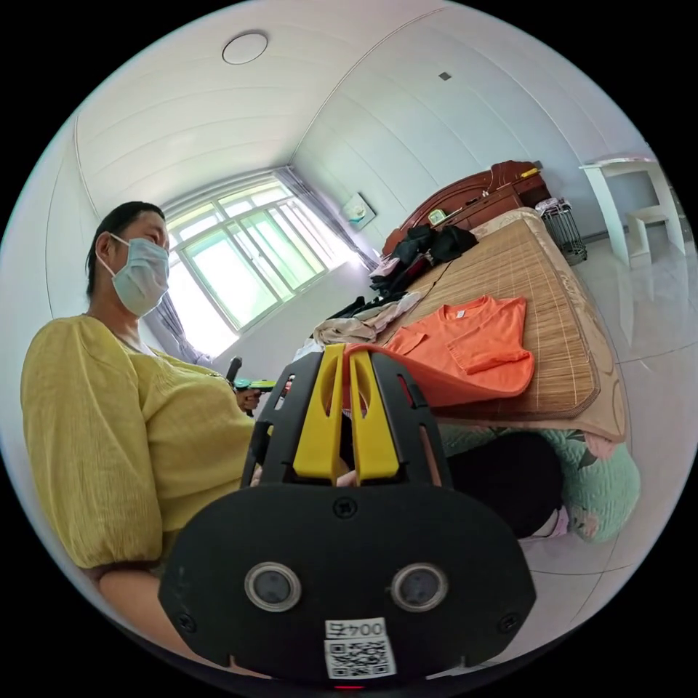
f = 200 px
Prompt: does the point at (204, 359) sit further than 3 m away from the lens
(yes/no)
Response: no

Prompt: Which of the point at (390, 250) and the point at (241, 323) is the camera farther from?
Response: the point at (390, 250)

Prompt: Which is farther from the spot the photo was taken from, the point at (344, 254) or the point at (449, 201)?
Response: the point at (344, 254)

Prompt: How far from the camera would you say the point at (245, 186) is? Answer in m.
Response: 2.21 m

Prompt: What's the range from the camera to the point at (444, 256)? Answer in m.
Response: 1.65 m

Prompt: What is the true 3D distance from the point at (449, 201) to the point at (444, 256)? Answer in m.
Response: 0.87 m

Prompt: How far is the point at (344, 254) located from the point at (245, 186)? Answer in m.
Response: 1.95 m

